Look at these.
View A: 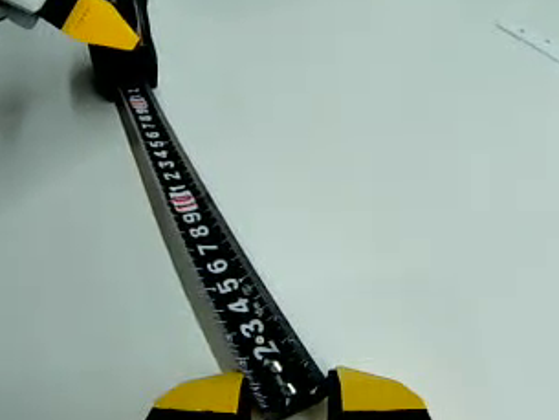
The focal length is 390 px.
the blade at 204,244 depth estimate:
15.7 cm
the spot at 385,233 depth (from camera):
17.8 cm
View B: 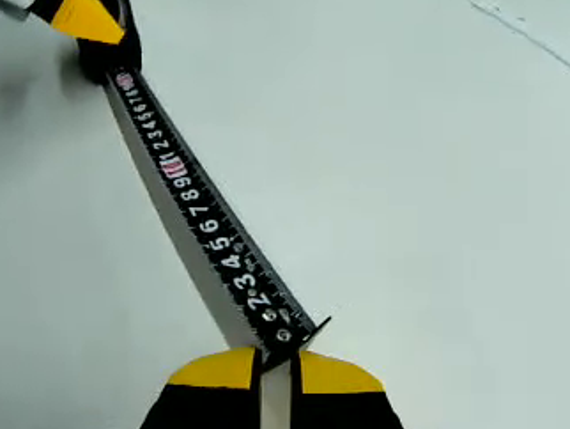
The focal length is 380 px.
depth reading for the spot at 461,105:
23.7 cm
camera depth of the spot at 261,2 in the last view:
30.9 cm
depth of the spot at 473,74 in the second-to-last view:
28.5 cm
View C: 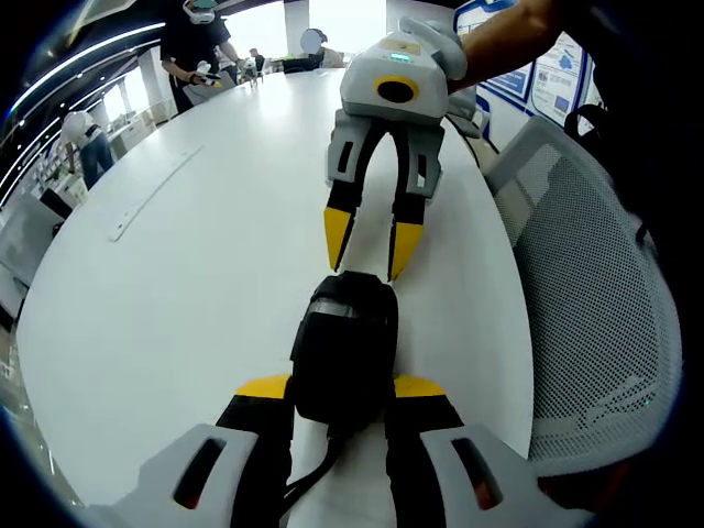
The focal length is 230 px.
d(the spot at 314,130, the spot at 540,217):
44.1 cm
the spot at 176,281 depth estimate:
20.4 cm
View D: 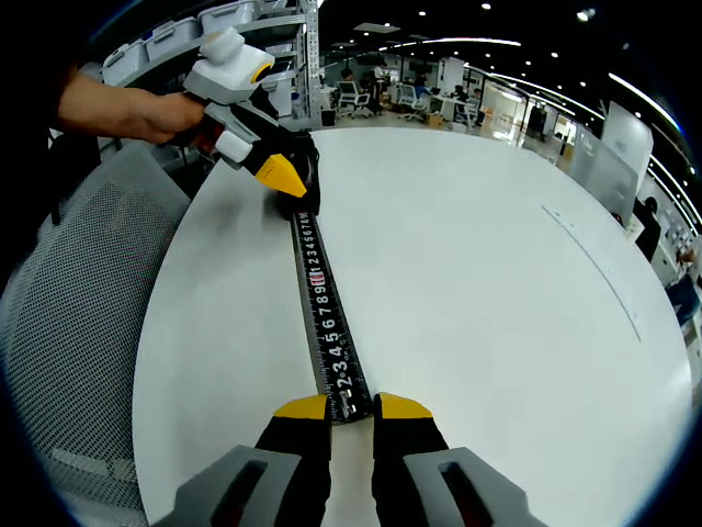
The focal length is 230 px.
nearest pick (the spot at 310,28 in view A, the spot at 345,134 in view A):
the spot at 345,134 in view A
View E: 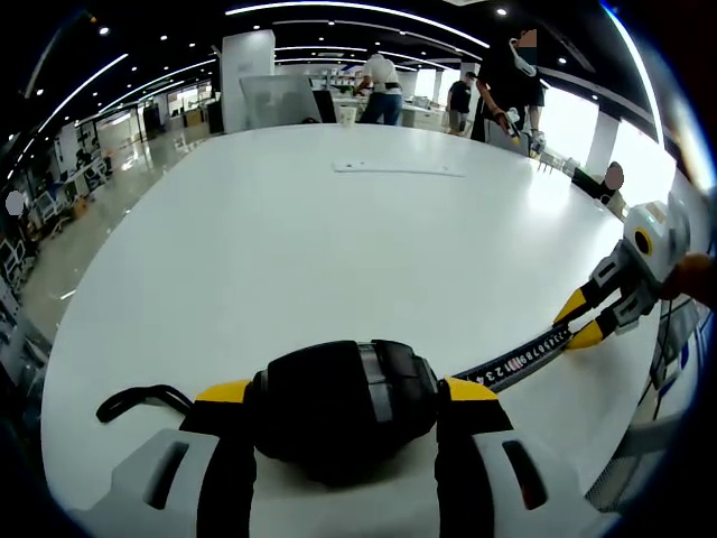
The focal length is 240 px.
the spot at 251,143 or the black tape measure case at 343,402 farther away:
the spot at 251,143
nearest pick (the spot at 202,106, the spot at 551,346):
the spot at 551,346
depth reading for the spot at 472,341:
18.1 cm
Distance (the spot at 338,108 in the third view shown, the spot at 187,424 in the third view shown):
69.0 cm
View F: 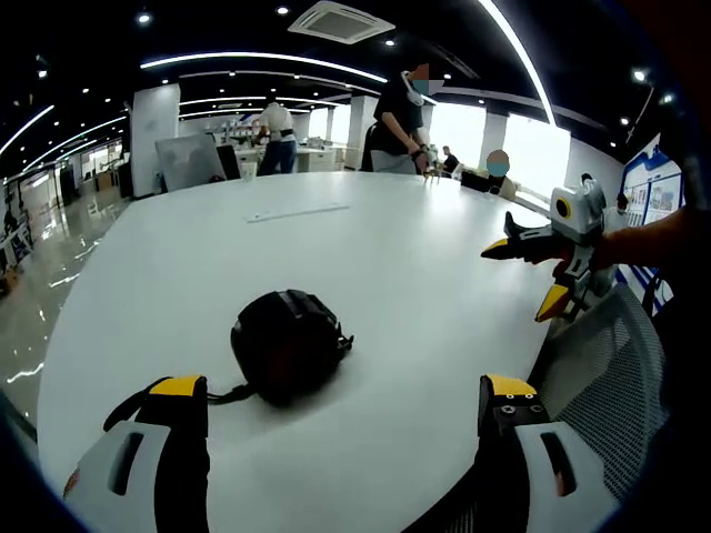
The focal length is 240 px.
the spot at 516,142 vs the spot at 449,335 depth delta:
331.3 cm
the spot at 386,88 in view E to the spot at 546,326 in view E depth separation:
185.2 cm
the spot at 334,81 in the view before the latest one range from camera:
403.7 cm
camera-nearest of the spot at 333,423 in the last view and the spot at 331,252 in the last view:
the spot at 333,423 in the last view
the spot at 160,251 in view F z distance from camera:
36.3 cm
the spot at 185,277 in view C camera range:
20.7 cm
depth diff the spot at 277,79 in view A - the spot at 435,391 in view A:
13.9 cm
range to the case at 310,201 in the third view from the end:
22.6 cm
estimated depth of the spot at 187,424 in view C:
12.4 cm
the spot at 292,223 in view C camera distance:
25.0 cm
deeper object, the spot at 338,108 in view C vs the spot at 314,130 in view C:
the spot at 338,108 in view C
